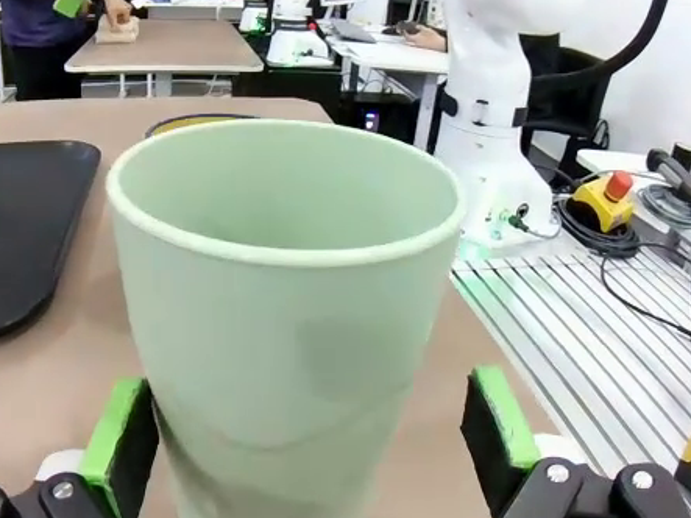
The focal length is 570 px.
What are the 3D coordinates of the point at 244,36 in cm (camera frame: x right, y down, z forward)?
(-42.9, -95.4, 227.0)

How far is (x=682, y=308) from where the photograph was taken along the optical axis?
27.48 inches

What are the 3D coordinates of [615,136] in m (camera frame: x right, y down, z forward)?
(1.461, -0.638, 2.760)

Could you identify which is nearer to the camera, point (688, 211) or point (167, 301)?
point (167, 301)

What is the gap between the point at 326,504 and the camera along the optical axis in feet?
0.44

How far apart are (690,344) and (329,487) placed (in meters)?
0.66

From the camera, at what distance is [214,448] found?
119 millimetres

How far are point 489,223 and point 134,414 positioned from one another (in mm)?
680

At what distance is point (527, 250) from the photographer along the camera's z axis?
29.97 inches

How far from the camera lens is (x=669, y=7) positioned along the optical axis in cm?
225.3

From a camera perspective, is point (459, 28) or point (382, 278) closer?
point (382, 278)

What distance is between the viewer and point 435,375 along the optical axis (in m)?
0.32

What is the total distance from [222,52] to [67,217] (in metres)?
1.55

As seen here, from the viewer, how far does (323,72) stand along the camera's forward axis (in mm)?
1726

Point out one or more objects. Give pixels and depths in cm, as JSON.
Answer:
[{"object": "mint tumbler", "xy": [287, 315], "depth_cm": 9.6}]

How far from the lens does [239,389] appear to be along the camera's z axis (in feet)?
0.35

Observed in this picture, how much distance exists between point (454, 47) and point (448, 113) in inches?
3.53

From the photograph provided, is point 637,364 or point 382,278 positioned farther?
point 637,364
